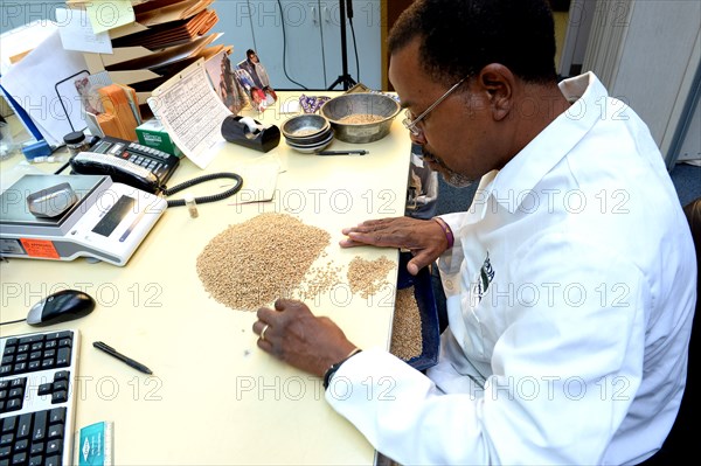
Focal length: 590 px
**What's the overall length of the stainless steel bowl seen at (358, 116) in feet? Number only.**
0.6

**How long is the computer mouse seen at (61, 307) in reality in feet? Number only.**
0.4

